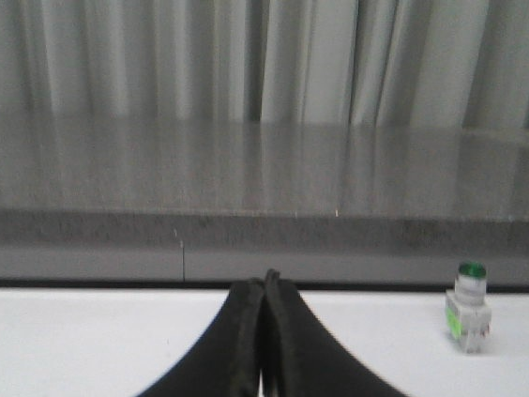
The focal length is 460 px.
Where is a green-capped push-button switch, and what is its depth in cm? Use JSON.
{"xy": [469, 308], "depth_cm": 43.6}
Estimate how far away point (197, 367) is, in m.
0.08
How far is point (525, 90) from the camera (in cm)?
115.2
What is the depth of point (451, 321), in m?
0.46
